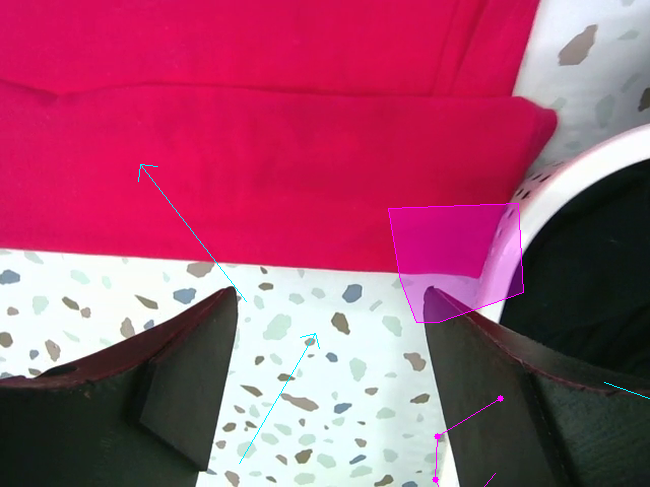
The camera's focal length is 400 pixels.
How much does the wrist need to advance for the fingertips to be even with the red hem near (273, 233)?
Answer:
92 millimetres
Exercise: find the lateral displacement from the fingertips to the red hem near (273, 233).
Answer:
37 millimetres left
